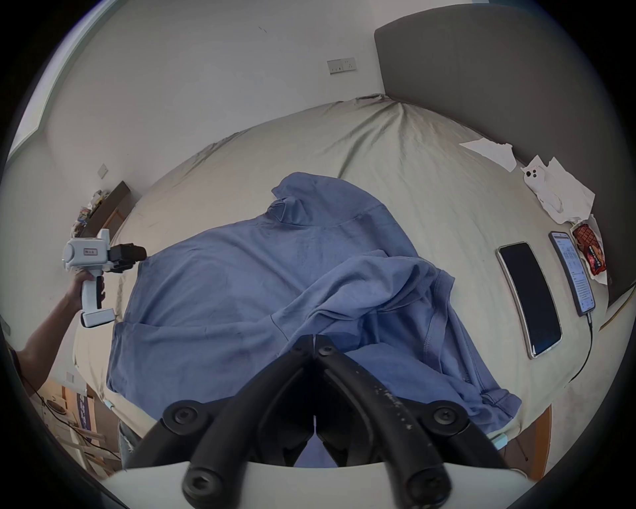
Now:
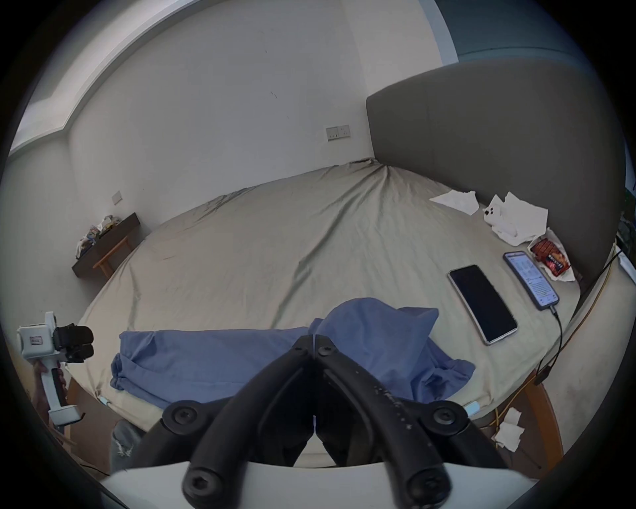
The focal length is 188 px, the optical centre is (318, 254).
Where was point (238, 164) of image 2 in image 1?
[227, 108]
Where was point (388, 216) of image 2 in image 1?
[413, 159]
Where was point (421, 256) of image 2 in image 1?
[462, 219]
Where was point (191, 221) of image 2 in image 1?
[179, 177]
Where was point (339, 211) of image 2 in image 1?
[349, 150]
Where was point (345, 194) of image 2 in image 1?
[355, 130]
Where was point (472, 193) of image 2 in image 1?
[508, 146]
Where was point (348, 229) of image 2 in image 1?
[362, 173]
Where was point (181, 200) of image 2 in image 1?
[168, 157]
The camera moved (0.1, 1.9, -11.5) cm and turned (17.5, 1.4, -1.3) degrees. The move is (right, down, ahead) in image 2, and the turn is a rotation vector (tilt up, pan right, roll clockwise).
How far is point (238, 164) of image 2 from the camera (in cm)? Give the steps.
In image 1: (227, 108)
Lens distortion: too large to triangulate
Depth by eye ≈ 124.2 cm
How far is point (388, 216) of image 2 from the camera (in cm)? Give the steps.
In image 1: (413, 159)
Lens distortion: too large to triangulate
Depth by eye ≈ 51.7 cm
